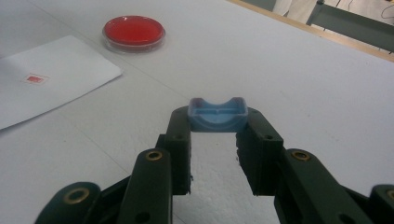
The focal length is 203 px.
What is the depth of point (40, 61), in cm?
21.6
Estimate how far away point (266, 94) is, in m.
0.23
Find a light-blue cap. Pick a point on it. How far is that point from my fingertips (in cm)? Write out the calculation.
Where the fingertips would meet: pixel (212, 123), depth ~ 11.2 cm
Light-blue cap: pixel (216, 114), depth ~ 7.9 cm
Forward = object depth - fingertip depth = 7.9 - 11.2 = -3.3 cm
Right of the fingertips ~ -0.1 cm
Down from the fingertips ~ -0.6 cm
Straight-line distance = sqrt(forward**2 + right**2 + down**2) = sqrt((-3.3)**2 + (-0.1)**2 + (-0.6)**2) = 3.4 cm
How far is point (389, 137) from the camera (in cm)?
21.0
